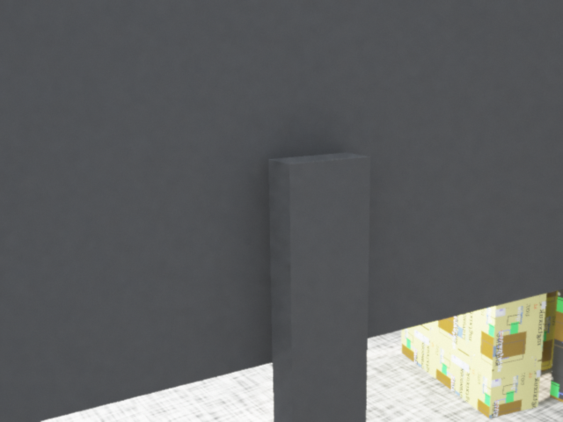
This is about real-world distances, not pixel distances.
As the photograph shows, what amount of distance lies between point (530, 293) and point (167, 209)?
0.31m

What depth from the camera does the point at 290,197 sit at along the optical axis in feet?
1.18

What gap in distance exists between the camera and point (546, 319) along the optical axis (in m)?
0.69

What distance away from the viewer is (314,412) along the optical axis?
39.7 cm

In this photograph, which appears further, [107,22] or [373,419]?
[373,419]

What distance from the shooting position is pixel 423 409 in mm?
641

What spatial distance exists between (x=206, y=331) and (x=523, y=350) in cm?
37.1

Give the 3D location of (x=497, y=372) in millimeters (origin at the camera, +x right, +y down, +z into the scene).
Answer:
(205, 153, 613)

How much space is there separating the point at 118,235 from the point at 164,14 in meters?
0.12

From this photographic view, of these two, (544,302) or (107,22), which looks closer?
(107,22)

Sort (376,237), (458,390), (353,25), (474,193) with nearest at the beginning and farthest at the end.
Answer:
1. (353,25)
2. (376,237)
3. (474,193)
4. (458,390)

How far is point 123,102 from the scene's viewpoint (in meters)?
0.33

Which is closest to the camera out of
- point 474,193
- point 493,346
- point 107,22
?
point 107,22

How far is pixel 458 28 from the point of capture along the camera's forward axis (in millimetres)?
431

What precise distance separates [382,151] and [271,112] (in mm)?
86

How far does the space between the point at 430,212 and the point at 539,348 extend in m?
0.27

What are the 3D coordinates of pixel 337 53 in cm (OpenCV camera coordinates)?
(3.4, -9.5, 38.9)

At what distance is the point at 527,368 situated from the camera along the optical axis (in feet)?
2.05

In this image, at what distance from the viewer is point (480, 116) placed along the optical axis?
0.46m

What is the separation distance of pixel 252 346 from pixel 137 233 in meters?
0.11

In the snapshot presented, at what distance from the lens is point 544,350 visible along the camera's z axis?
2.303 ft

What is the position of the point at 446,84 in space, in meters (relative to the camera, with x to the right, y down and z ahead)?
(0.111, -0.085, 0.435)
